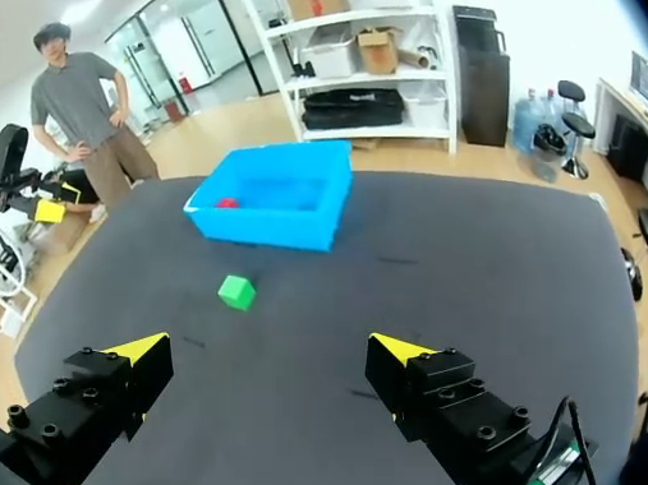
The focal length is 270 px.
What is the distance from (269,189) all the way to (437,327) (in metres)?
0.356

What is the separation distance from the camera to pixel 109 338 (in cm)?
31.2

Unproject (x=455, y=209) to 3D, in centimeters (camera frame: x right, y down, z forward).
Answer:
(19.4, -4.7, 36.0)

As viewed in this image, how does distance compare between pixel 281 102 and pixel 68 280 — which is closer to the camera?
pixel 68 280

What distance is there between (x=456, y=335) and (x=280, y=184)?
0.372 metres

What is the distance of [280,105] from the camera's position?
284.3cm

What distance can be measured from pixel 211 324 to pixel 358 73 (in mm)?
1641

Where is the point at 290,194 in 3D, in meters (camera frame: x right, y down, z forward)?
(-0.055, -0.081, 0.450)

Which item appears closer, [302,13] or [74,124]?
[74,124]

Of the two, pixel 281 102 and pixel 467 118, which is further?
pixel 281 102

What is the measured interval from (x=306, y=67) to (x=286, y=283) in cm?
172.5

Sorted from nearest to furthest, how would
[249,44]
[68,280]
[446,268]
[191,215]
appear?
1. [446,268]
2. [191,215]
3. [68,280]
4. [249,44]

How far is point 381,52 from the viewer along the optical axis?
4.030 feet

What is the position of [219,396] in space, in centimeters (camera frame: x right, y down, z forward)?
(-10.8, 17.1, 24.6)

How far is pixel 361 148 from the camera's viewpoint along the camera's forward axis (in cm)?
186.1

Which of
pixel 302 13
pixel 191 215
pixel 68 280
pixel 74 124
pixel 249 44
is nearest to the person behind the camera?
pixel 191 215

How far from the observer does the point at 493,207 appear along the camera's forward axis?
0.347m

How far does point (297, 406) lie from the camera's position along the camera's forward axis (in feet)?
0.757

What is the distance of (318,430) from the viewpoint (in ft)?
0.693

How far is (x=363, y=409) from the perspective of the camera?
0.721 feet

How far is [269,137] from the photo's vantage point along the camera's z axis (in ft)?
7.511

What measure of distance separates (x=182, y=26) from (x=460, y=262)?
4434mm

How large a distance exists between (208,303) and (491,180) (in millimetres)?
478
